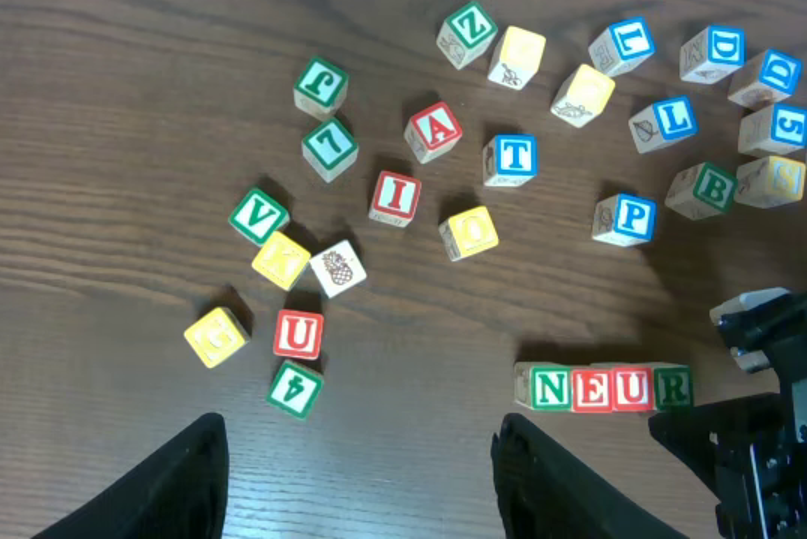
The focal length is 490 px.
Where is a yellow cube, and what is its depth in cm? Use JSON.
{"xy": [282, 258], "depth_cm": 33.2}
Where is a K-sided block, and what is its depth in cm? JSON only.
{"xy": [662, 125], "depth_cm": 36.4}
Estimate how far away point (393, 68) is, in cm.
38.3
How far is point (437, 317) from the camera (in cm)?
36.7
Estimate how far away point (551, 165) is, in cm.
38.6
